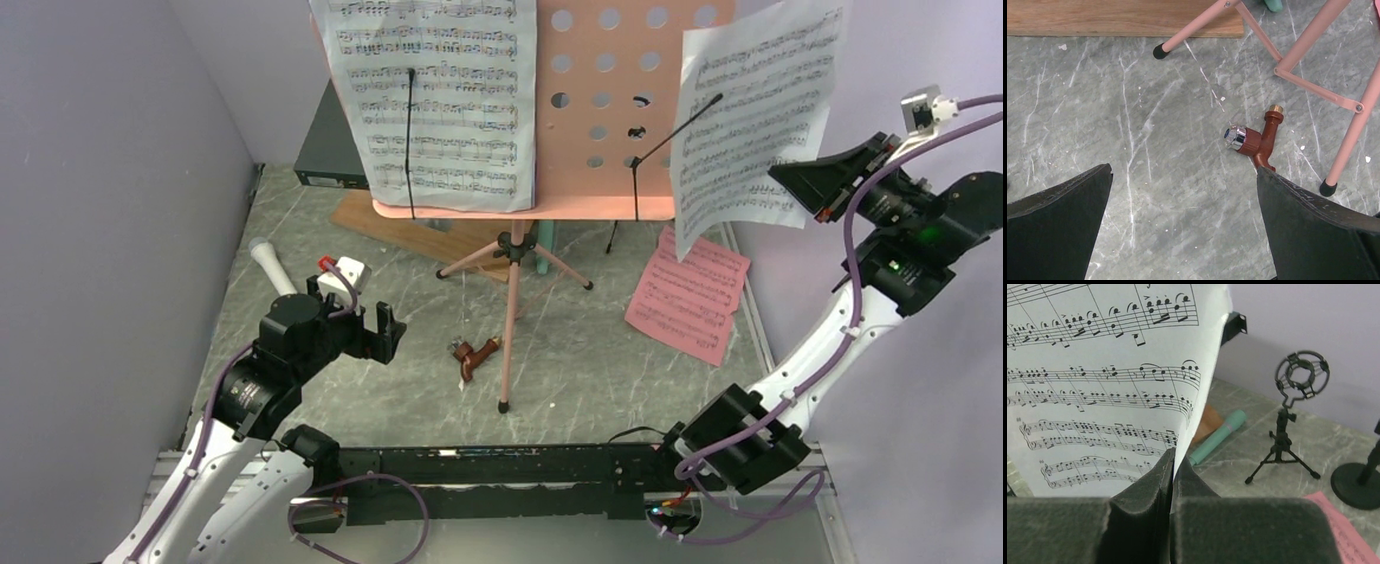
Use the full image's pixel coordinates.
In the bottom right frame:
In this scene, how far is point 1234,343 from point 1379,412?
0.408m

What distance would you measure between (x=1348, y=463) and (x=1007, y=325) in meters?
0.679

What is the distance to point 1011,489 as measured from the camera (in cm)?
77.2

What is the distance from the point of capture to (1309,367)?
1.625 ft

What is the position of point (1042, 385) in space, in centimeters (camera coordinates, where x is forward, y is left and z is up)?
(16.5, 10.1, 2.6)

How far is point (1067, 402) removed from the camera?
0.557 feet

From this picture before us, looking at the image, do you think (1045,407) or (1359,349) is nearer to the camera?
(1045,407)

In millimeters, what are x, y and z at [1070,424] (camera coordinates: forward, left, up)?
(180, 89, -1)

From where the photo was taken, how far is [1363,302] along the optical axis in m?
0.475

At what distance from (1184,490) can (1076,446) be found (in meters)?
0.140

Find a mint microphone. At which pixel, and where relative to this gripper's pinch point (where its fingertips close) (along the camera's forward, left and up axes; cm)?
[1217,437], offset (55.8, -7.7, -1.8)

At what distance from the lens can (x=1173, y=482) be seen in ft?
0.308

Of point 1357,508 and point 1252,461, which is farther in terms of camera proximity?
point 1252,461

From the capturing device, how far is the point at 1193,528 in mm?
31

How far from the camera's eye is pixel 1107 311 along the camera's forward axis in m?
0.130

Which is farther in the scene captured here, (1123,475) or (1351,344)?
(1351,344)

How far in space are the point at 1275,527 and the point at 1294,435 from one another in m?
0.717

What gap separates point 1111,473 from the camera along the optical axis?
0.207 meters
